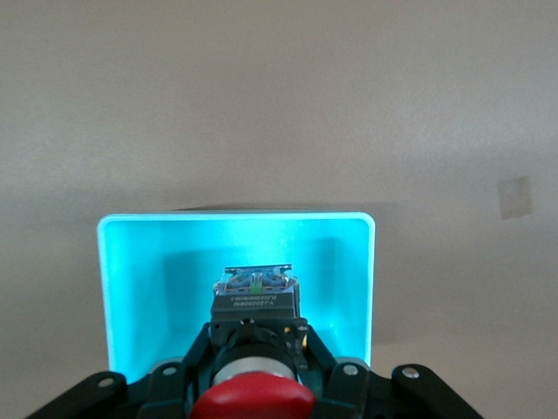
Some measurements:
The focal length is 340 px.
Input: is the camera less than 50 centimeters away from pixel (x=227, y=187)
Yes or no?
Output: yes
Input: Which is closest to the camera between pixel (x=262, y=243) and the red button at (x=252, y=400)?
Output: the red button at (x=252, y=400)
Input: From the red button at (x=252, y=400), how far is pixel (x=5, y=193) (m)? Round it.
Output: 0.25 meters
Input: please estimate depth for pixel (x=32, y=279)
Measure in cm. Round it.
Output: 25 centimeters
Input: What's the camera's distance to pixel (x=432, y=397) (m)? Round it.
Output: 0.10 meters
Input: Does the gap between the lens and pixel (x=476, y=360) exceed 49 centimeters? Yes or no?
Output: no
